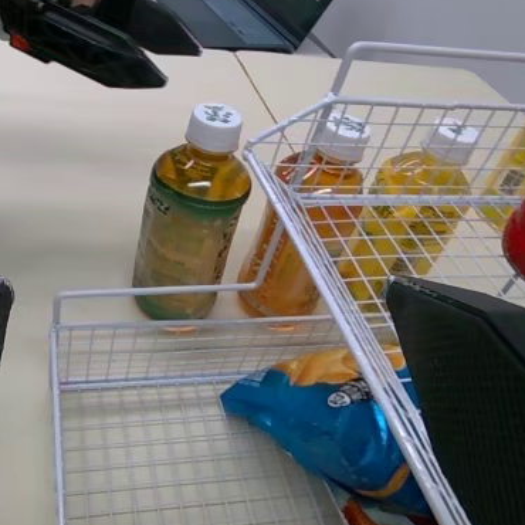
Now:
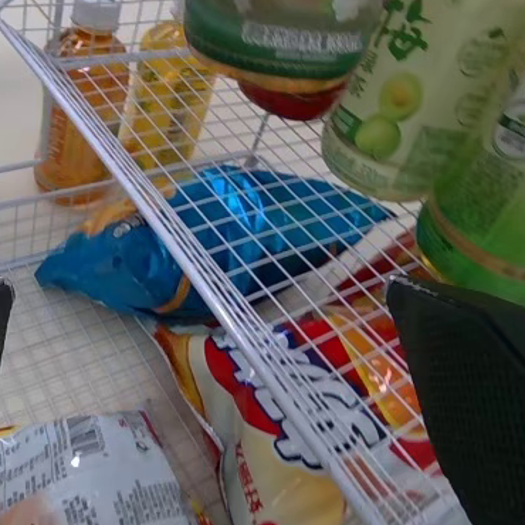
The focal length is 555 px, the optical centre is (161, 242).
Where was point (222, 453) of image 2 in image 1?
out of view
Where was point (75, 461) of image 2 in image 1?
out of view
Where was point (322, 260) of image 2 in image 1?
out of view
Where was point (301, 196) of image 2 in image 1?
out of view
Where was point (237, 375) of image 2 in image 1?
out of view
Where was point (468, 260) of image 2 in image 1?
out of view
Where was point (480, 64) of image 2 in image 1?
out of view
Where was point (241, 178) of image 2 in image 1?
hidden
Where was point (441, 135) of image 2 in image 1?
out of view
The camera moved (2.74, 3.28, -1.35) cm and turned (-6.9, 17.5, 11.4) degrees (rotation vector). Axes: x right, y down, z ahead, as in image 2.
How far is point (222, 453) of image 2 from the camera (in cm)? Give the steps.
Same point in image 1: out of view, so can't triangulate
Depth by eye ≈ 26.2 cm
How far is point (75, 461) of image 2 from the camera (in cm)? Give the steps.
Same point in image 1: out of view, so can't triangulate
Depth by eye ≈ 23.7 cm
